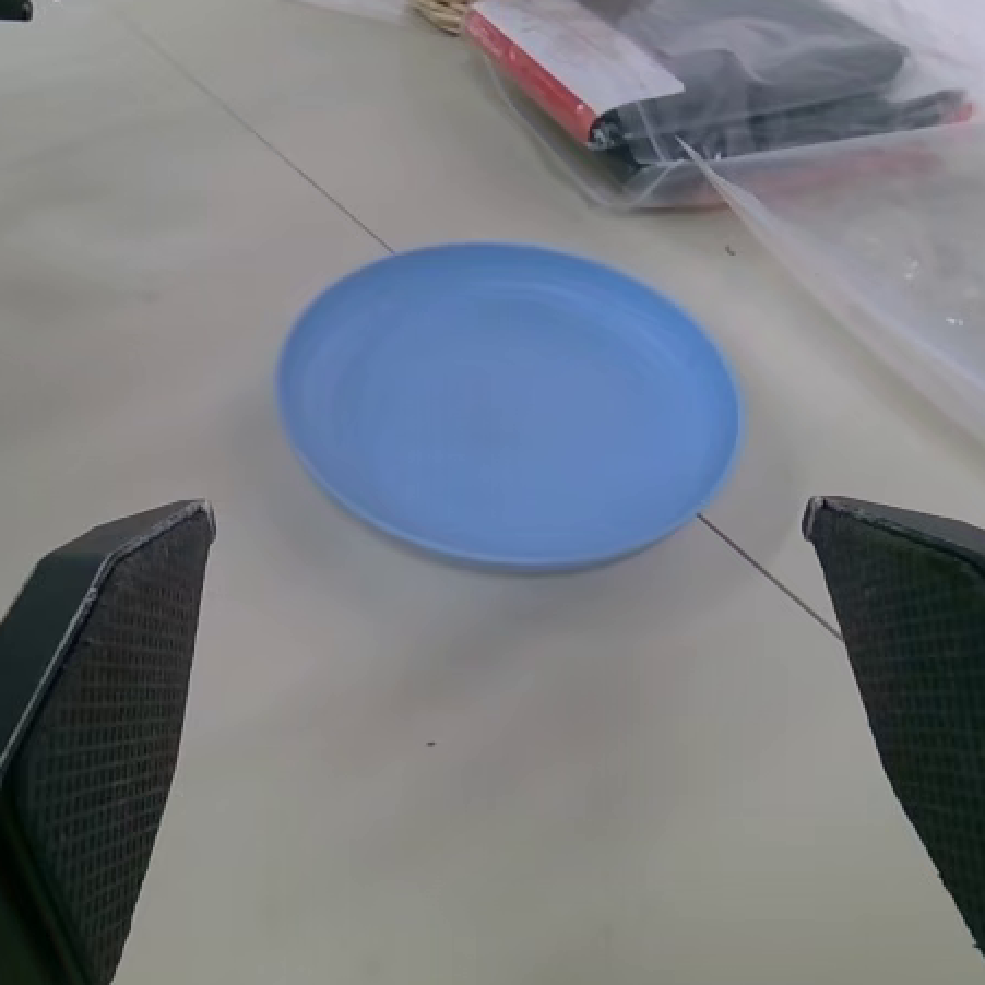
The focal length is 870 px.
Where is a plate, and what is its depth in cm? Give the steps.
Pixel: (514, 407)
Edge pixels: (280, 360), (734, 451)
Size in the image = √((734 − 280)² + (451 − 360)²) = 463 px
Physical size ≈ 19.0 cm
Depth = focal length × physical size / size in the image = 870 × 19.0 / 463 = 35.7 cm
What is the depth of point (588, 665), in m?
0.29
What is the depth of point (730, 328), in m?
0.42
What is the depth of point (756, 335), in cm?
41.9
